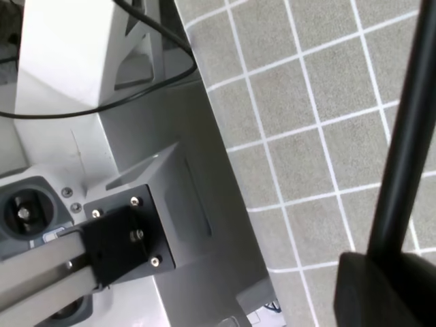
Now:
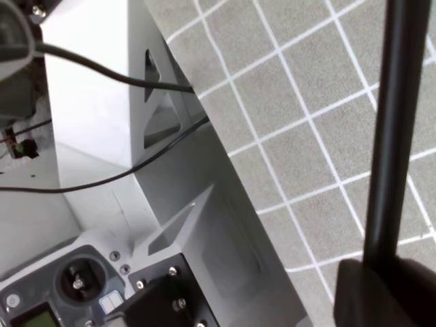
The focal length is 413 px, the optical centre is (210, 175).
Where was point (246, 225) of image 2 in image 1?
[202, 191]
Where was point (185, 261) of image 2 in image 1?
[149, 193]
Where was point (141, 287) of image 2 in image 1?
[97, 216]
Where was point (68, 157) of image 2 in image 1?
[28, 87]
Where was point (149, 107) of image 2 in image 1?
[127, 44]
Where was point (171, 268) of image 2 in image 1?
[133, 198]
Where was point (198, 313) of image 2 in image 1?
[154, 248]
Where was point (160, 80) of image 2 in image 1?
[145, 14]
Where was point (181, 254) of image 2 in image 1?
[146, 185]
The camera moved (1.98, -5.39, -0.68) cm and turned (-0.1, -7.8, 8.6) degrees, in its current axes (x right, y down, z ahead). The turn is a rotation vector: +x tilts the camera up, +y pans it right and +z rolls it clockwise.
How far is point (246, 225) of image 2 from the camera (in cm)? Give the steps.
Same point in image 1: (202, 191)
Lens distortion: small
Without the rotation = (202, 191) rotated by (0.1, 7.8, -8.6) degrees = (261, 187)
Parallax in y = 187 - 225 = -38 px
Pixels from centre = 187 - 175 = 12 px
Depth = (focal length * move down - pixels from centre * move ahead) / parallax = (413 * (-5.39) - 12 * (-0.68)) / (-38) = (-2226.07 - (-8.16)) / (-38) = -2217.91 / (-38) = 58.4 cm
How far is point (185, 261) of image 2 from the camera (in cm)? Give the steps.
Same point in image 1: (149, 193)
Lens distortion: small
Without the rotation = (149, 193) rotated by (0.1, 7.8, -8.6) degrees = (209, 197)
Parallax in y = 197 - 261 = -64 px
Pixels from centre = 197 - 175 = 22 px
Depth = (focal length * move down - pixels from centre * move ahead) / parallax = (413 * (-5.39) - 22 * (-0.68)) / (-64) = (-2226.07 - (-14.96)) / (-64) = -2211.11 / (-64) = 34.5 cm
